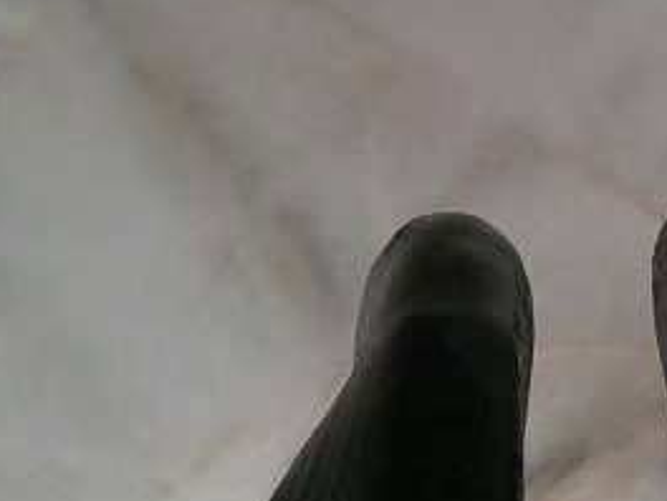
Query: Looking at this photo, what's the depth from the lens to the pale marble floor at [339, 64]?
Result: The camera is separated from the pale marble floor at [339, 64] by 69 cm.
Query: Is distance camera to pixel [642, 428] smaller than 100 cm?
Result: Yes.
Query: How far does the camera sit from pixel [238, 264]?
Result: The distance from the camera to pixel [238, 264] comes out to 70 cm.
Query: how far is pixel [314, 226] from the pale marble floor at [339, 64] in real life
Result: A string stretched from the pale marble floor at [339, 64] to pixel [314, 226] would measure 11 cm.
